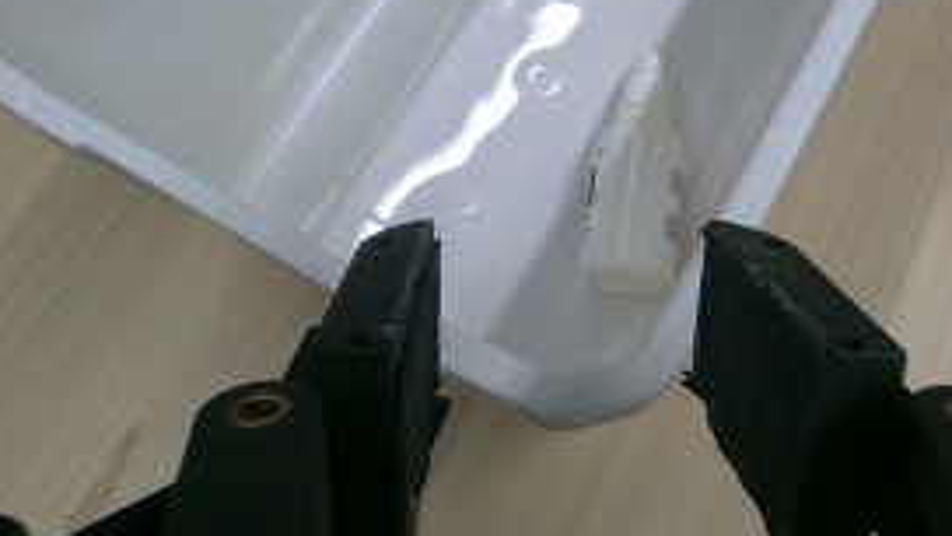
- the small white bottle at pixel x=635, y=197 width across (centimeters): 3.2
